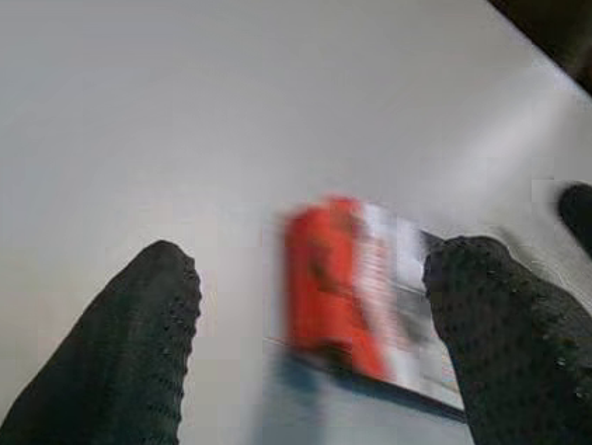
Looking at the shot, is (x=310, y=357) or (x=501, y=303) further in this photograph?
(x=310, y=357)

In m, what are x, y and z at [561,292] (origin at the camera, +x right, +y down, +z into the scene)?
(0.037, 0.010, 0.081)

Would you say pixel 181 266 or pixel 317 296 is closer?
pixel 181 266

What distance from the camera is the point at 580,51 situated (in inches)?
40.24

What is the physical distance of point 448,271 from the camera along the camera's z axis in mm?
102

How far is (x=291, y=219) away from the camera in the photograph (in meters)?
0.20

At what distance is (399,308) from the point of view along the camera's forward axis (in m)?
0.18

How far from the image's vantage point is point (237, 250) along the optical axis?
0.17 metres

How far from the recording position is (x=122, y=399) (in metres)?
0.06

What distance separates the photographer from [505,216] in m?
0.31

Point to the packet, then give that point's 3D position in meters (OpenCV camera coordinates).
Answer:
(368, 303), at (0.021, 0.024, 0.167)

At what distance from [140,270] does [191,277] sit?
0.65 inches

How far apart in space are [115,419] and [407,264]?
14.5 centimetres

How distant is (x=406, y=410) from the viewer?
0.565ft

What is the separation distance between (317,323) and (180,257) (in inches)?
2.61

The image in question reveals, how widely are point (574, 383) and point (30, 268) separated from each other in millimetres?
111

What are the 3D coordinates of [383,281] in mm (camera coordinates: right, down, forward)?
(27, 18, 179)

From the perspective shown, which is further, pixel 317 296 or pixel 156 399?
pixel 317 296
